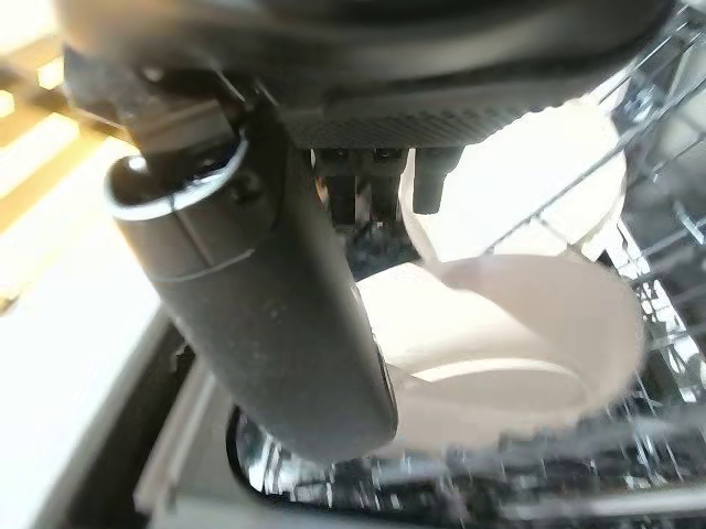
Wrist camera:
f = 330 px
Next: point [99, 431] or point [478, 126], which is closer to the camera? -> Point [478, 126].
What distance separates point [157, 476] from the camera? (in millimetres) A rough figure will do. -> 143 mm.
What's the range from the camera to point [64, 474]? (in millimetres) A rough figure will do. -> 124 mm.
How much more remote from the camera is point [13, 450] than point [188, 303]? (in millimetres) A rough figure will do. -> 58 mm.
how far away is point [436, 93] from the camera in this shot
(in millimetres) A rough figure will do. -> 52 mm.
